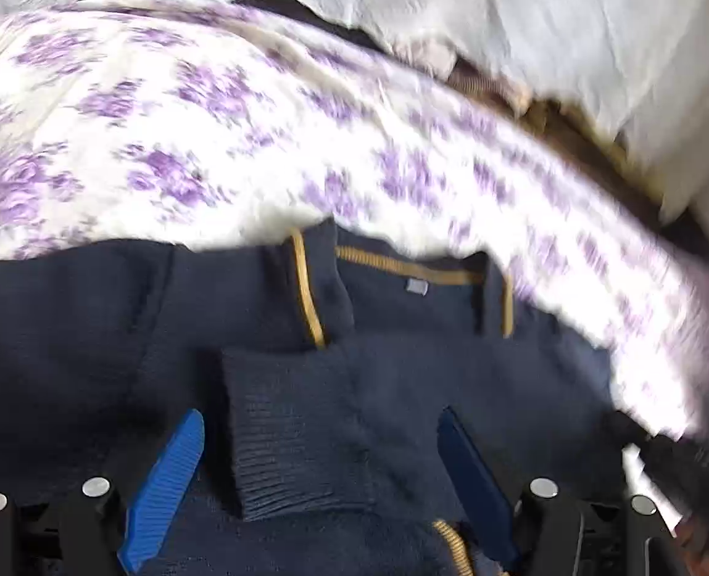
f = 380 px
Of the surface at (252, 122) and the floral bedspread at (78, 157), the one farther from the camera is the surface at (252, 122).
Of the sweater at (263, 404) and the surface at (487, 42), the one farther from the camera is the surface at (487, 42).
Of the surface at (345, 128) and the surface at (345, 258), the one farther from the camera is the surface at (345, 128).
